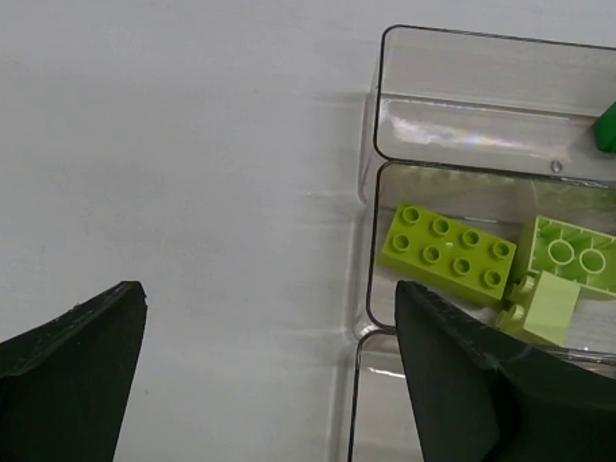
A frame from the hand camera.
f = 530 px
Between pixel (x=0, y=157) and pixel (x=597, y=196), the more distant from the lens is pixel (x=0, y=157).
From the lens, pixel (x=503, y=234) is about 29.2 centimeters away.
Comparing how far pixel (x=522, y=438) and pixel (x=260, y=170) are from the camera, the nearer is pixel (x=522, y=438).
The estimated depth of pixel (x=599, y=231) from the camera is 29.0 centimeters.
